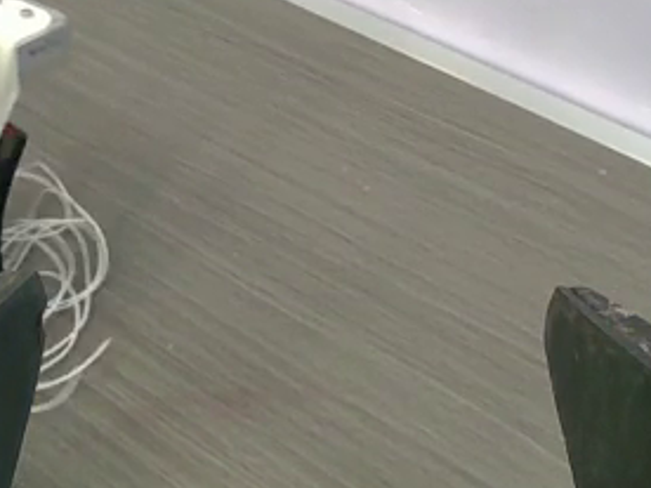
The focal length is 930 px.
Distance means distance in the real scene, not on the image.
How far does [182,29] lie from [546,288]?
1.059 feet

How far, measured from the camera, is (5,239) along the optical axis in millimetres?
565

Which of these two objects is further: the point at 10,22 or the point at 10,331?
the point at 10,22

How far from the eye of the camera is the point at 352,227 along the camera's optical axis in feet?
1.828

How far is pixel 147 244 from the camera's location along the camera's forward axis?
558mm

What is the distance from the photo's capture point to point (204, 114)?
61.6cm

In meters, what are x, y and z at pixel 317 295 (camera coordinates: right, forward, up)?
(-0.005, 0.532, -0.029)

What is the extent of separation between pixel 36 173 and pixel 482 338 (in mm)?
302

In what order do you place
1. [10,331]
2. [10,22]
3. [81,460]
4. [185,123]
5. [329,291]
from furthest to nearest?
[185,123], [329,291], [81,460], [10,22], [10,331]

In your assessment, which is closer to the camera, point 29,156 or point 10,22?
point 10,22

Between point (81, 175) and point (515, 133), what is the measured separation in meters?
0.280

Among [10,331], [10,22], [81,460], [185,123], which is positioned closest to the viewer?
[10,331]

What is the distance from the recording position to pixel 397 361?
50.6 cm

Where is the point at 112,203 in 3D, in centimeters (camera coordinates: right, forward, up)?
(-13.4, 57.7, 2.6)

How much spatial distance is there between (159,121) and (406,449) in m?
0.277

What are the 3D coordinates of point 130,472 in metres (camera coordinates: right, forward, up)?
(-0.100, 0.479, -0.117)

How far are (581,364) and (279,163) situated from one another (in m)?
0.466

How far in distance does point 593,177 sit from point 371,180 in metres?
0.136

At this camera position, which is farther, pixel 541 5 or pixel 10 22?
pixel 541 5

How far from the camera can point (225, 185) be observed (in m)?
0.581

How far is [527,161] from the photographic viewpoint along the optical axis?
580 millimetres

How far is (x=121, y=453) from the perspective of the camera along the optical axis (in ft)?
1.588

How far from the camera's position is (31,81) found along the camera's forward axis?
2.105 ft
